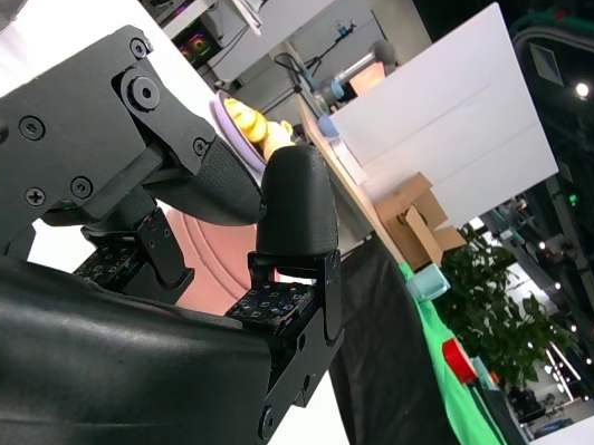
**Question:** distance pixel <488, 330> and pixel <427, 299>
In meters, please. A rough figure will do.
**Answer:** Straight-line distance, pixel <488, 330> to pixel <427, 299>: 3.2 metres.

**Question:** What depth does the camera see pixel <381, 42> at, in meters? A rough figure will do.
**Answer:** From where the picture was taken, pixel <381, 42> is about 2.8 metres away.

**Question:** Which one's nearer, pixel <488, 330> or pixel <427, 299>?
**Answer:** Between pixel <488, 330> and pixel <427, 299>, the lens is nearest to pixel <427, 299>.

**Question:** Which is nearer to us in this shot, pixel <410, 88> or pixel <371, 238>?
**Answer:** Comparing how far pixel <410, 88> and pixel <371, 238> are from the camera, the nearer is pixel <371, 238>.

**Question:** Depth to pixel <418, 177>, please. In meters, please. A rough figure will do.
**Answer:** The photo places pixel <418, 177> at a depth of 2.5 metres.

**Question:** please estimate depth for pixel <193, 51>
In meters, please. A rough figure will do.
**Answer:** Measured from the camera, pixel <193, 51> is 2.6 metres away.

